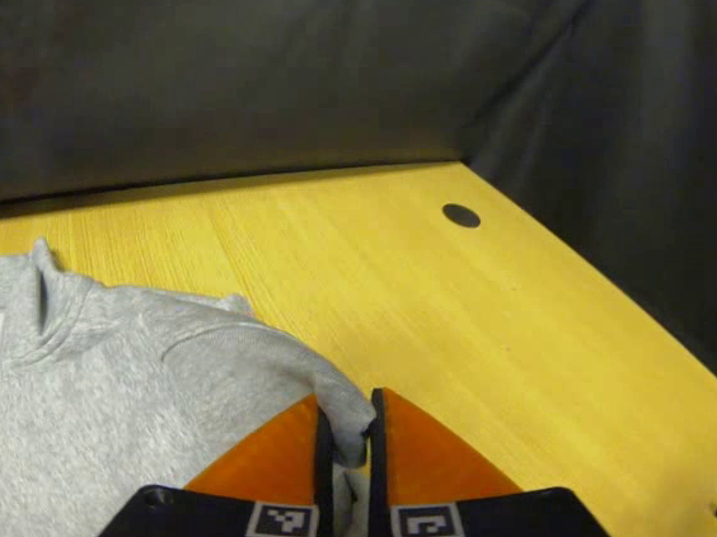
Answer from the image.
Prompt: I'd like the distance from the camera to pixel [479, 418]. (Unit: cm) Use a full sentence.
Response: Relative to the camera, pixel [479, 418] sits at a depth of 26.7 centimeters.

Prompt: how far is it pixel [327, 42] to pixel [417, 297]
(Unit: cm) Use a full sentence.
Response: Between pixel [327, 42] and pixel [417, 297], the distance is 27.6 centimeters.

Prompt: Which is nearer in depth, pixel [417, 297] or pixel [462, 251]? Use a full sentence.
Response: In this photo, of pixel [417, 297] and pixel [462, 251], the one closer to the camera is pixel [417, 297].

